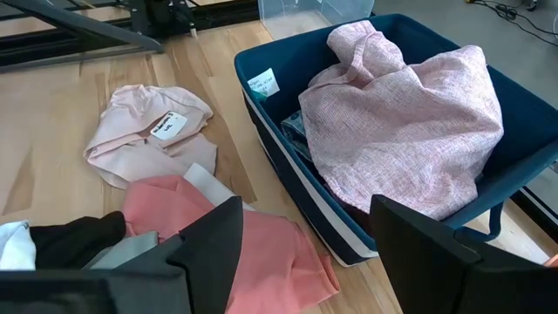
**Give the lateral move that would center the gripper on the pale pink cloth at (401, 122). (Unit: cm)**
right 11.4 centimeters

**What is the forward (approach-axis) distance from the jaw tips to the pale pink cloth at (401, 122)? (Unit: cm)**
roughly 20.1 centimeters

